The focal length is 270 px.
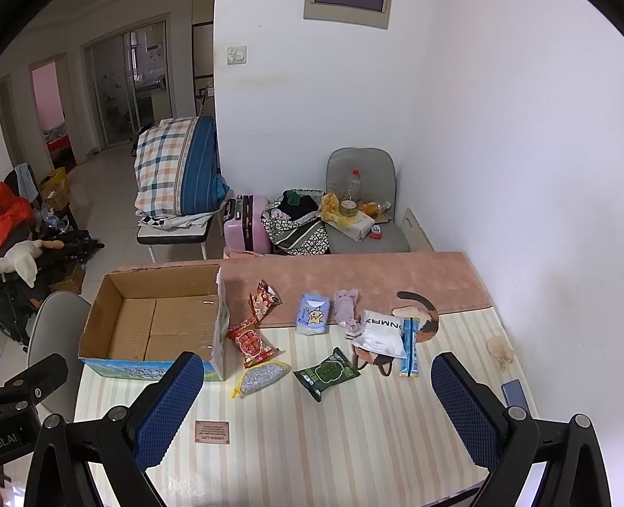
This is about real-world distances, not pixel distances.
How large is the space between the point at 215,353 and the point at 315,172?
1.155m

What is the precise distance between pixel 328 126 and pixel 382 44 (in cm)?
51.2

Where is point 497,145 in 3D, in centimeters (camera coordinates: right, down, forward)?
(55.6, -34.3, 63.9)

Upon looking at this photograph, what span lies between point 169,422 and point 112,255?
2221 millimetres

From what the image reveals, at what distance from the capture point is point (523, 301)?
573 mm

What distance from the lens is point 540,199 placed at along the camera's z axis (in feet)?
1.648

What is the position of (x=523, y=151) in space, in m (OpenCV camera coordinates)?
(0.567, -0.292, 0.534)

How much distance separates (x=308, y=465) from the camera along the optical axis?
39.8 cm

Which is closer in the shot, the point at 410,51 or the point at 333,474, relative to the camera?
the point at 333,474

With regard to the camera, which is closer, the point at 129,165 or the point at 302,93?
the point at 302,93

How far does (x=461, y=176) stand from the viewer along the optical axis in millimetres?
862

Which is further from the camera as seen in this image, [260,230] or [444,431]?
[260,230]

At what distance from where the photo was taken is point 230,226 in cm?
126.4

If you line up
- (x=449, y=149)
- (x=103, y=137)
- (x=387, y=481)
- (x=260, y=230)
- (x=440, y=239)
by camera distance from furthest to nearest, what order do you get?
1. (x=103, y=137)
2. (x=260, y=230)
3. (x=440, y=239)
4. (x=449, y=149)
5. (x=387, y=481)

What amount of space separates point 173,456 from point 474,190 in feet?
3.657

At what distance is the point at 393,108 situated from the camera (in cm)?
116.8

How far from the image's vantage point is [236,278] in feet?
2.378

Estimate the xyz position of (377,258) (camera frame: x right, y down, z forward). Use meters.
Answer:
(0.202, 0.014, 0.820)

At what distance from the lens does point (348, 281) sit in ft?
2.443

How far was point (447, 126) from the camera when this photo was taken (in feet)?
2.955

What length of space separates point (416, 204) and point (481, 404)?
129.0 centimetres

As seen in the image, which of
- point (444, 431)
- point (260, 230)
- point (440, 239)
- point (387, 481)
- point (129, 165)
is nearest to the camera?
point (387, 481)

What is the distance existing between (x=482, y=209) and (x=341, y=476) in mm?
847
